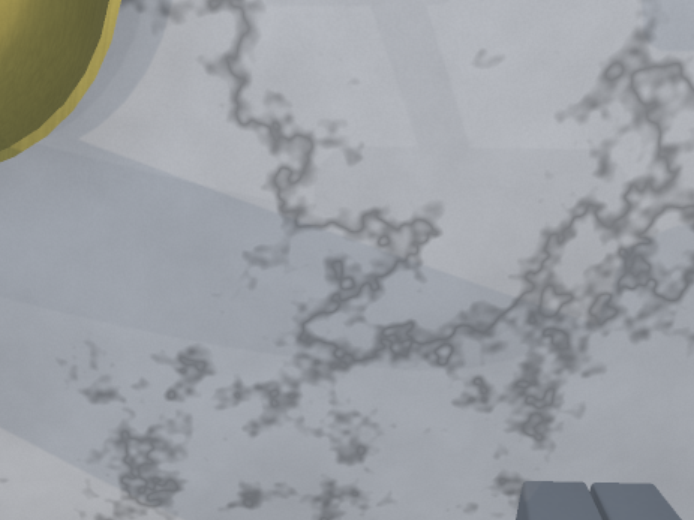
Q: For this image, determine the depth of point (278, 511). Roughly is fine.
A: 0.30 m
Q: For this image, determine the depth of point (616, 191). Roughly is fine.
A: 0.25 m
Q: For this image, determine the depth of point (51, 399). Roughly is fine.
A: 0.27 m
Q: For this image, determine the depth of point (378, 274). Roughly is fine.
A: 0.26 m
Q: For this image, determine the depth of point (294, 387). Roughly is fine.
A: 0.28 m
Q: For this image, determine the depth of point (586, 297). Roughly is fine.
A: 0.27 m
